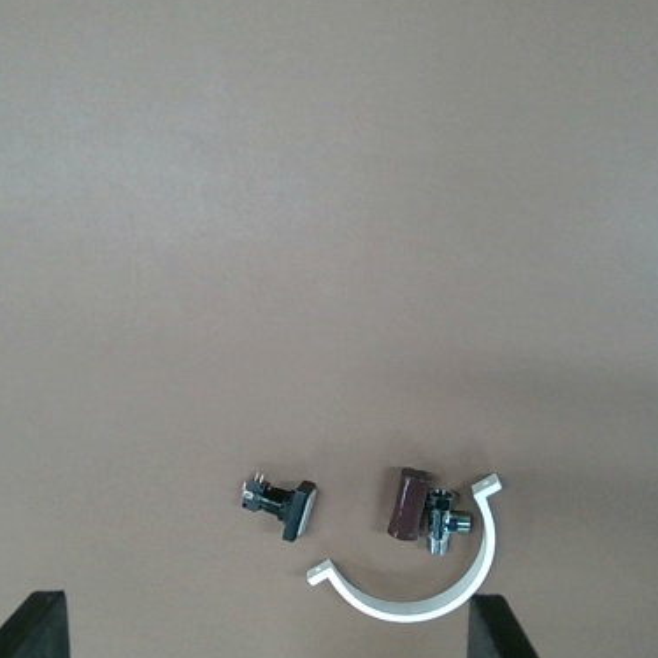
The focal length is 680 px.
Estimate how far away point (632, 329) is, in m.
0.598
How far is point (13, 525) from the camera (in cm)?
66.5
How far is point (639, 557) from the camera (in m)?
0.632
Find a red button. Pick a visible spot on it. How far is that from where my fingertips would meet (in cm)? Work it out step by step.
Where the fingertips would meet: at (268, 633), depth ≈ 16.4 cm
Red button: at (404, 500), depth ≈ 61.6 cm
Forward = object depth - fingertip depth = 61.6 - 16.4 = 45.2 cm
Right of the fingertips ≈ 9.5 cm
Down from the fingertips ≈ 5.1 cm
Total distance = √(forward² + right² + down²) = √(45.2² + 9.5² + 5.1²) = 46.5 cm
